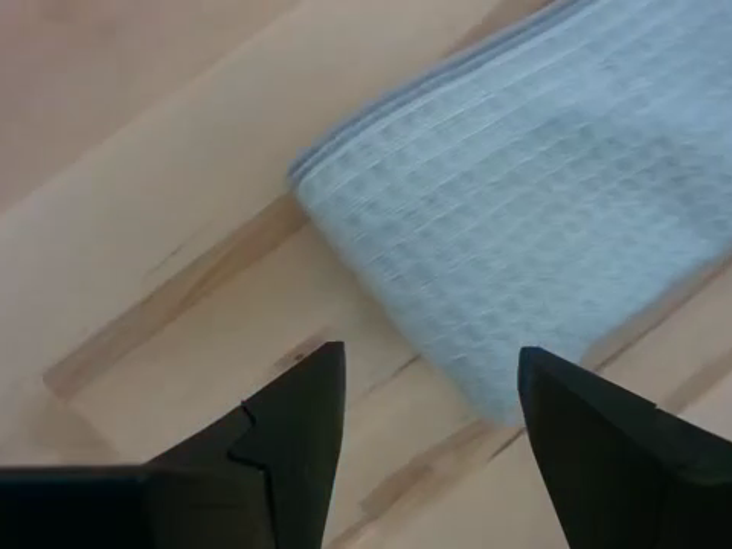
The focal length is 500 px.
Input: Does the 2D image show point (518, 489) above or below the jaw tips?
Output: below
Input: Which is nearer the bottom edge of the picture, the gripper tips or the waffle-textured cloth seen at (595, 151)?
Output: the gripper tips
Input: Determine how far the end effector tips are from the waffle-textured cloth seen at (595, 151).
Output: approximately 10.3 centimetres
